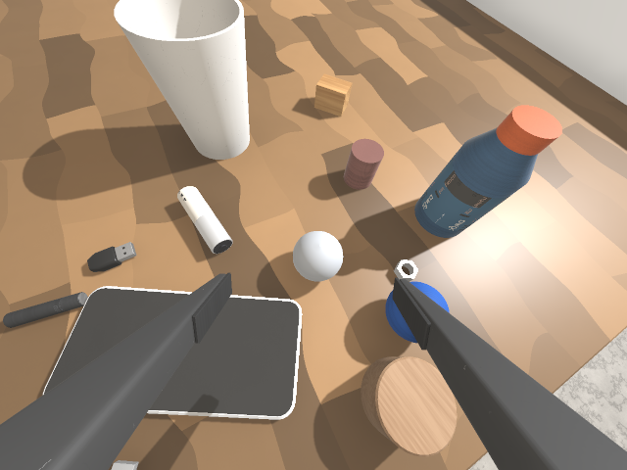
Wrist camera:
<question>Tell me the distance from the viewpoint to the cylinder at (409, 404). Give it in mm. Reply in plain English.</question>
<answer>Approximately 139 millimeters.</answer>
<question>Is the phone at (215, 368) more remote from the camera than the battery at (205, 219)?</question>
<answer>No.</answer>
<question>From where this photo was taken, how far away is the ball at (317, 256) in mm? Reply in plain English.</question>
<answer>172 millimeters.</answer>
<question>distance camera the USB stick at (111, 258)
Give it in mm. Reply in plain English.</question>
<answer>188 millimeters.</answer>
<question>Tell me how far into the scene the nut at (409, 267) sits, measured from the camera. Give it in mm. Reply in plain English.</question>
<answer>I'd say 213 millimeters.</answer>
<question>Which of these two is further from the camera: the surface at (587, 66), the bottle at (486, 171)? Reply in plain English.</question>
<answer>That's the surface at (587, 66).</answer>
<question>How far is the cylinder at (409, 404) located from the bottle at (486, 171) in mm? Reply in plain English.</question>
<answer>About 155 millimeters, straight-line.</answer>
